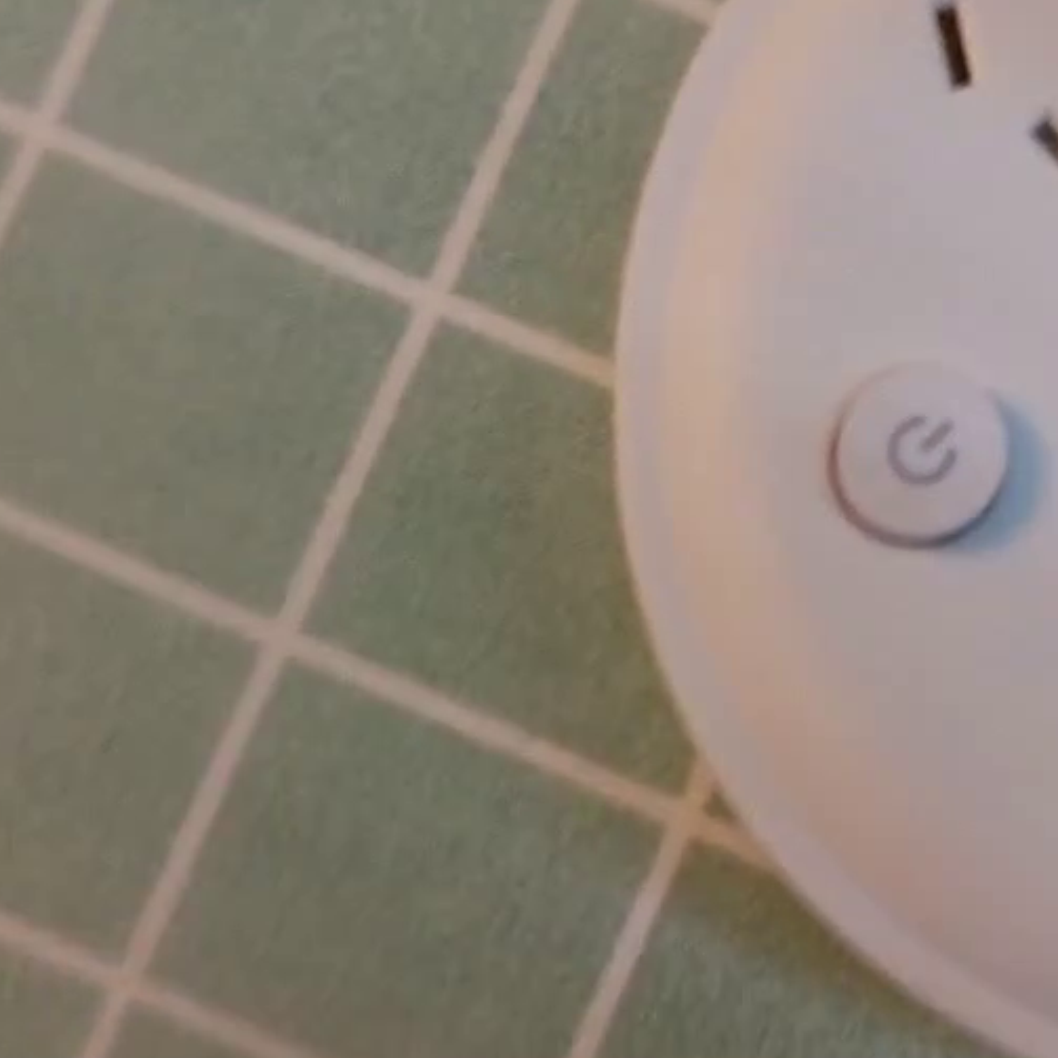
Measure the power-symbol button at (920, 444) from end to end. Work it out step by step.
True size ≈ 1.6 cm
Edges: (920, 364), (920, 543)
Size in pixels = 543 − 364 = 179 px
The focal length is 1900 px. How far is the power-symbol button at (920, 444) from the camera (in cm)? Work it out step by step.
Depth = focal length × true size ÷ size in pixels = 1900 × 1.6 ÷ 179 = 17.0 cm
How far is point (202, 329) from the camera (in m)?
0.204
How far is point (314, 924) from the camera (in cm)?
20.0
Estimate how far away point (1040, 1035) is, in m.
0.169
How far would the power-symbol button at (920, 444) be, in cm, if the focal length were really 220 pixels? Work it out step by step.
Depth = focal length × true size ÷ size in pixels = 220 × 1.6 ÷ 179 = 2.0 cm
